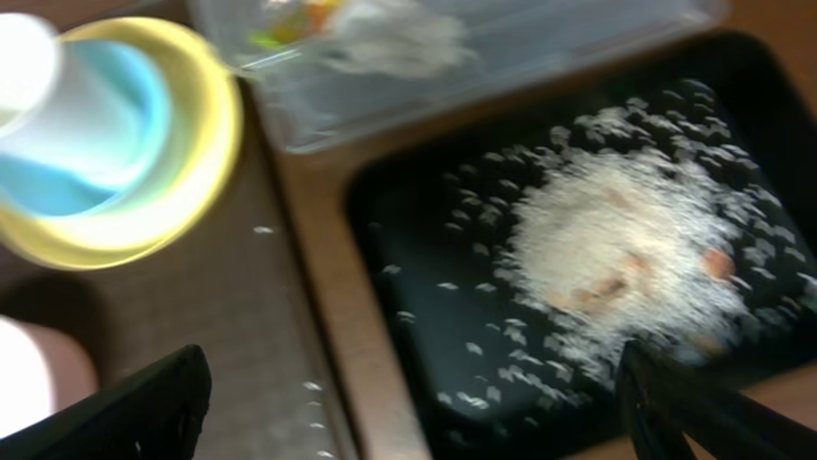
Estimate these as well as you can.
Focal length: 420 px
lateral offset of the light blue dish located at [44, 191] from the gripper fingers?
0.230 m left.
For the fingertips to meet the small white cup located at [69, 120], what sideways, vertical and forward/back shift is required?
0.187 m left; 0.031 m up; 0.158 m forward.
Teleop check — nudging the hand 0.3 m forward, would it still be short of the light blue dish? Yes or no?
No.
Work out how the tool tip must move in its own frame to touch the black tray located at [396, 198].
0.007 m left; 0.026 m down; 0.190 m forward.
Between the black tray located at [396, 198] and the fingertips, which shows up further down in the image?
The fingertips.
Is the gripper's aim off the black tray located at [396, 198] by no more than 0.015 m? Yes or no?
No.
